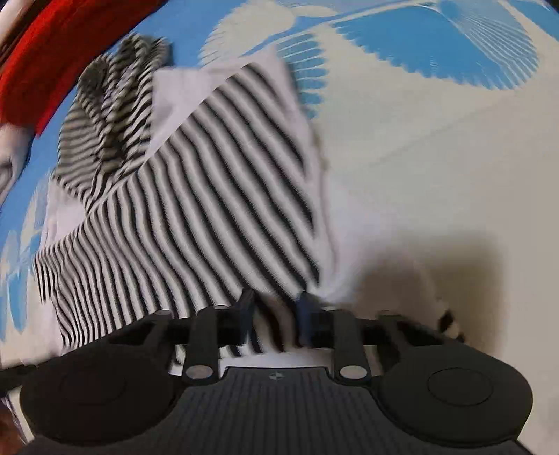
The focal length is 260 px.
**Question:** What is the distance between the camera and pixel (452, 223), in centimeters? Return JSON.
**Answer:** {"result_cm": 14.1}

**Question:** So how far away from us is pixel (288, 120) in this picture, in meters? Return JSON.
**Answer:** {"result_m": 0.179}

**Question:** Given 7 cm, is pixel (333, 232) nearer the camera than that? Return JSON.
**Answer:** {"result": false}

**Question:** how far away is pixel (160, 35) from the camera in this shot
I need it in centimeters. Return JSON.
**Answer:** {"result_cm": 33.7}

